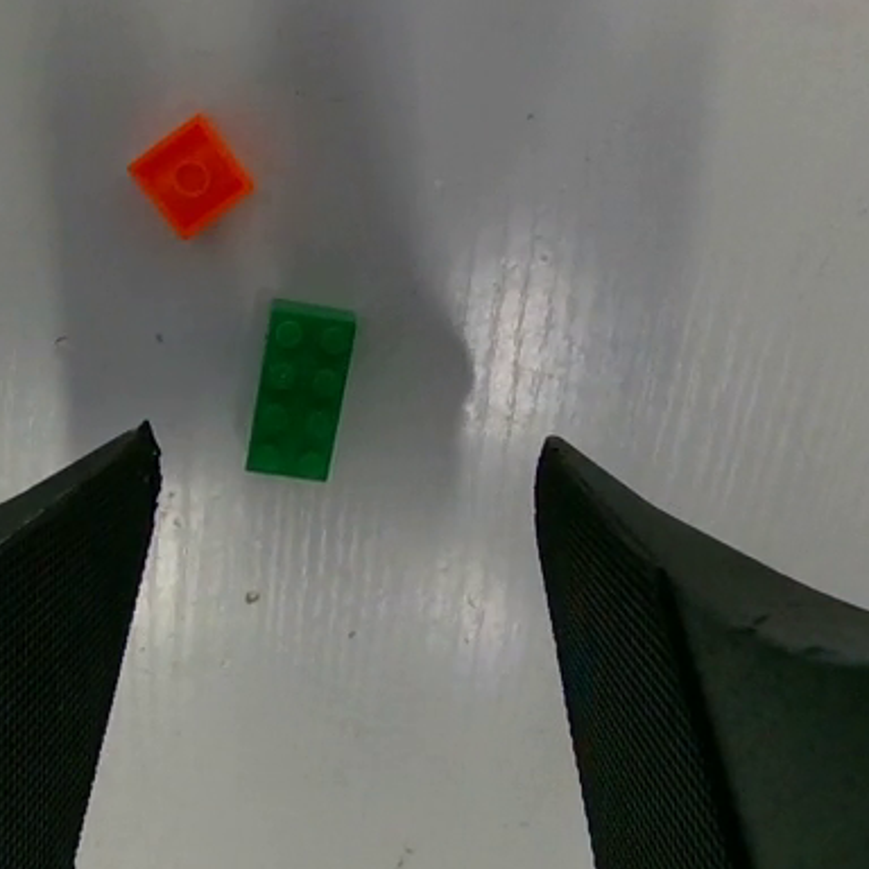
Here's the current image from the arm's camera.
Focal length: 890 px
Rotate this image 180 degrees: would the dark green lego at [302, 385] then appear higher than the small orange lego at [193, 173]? yes
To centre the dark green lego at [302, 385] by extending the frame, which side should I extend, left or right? left
